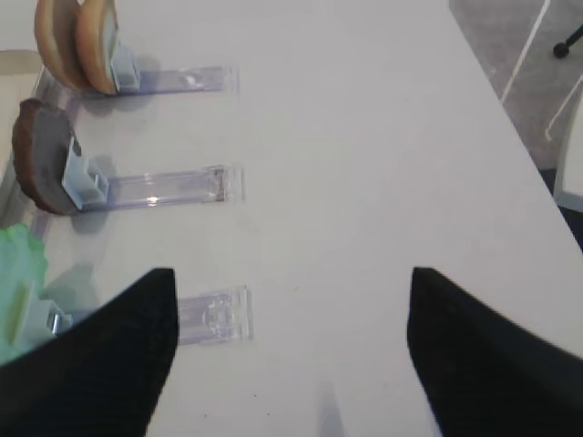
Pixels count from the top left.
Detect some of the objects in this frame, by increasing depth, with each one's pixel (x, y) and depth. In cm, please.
- green toy lettuce: [24, 265], 29.1 cm
- toy burger bun: [43, 134], 32.8 cm
- clear plastic rail: [221, 316], 32.9 cm
- toy burger bun: [56, 21], 39.0 cm
- toy burger bun: [97, 26], 39.7 cm
- clear plastic rail: [217, 184], 40.3 cm
- clear plastic rail: [217, 78], 49.2 cm

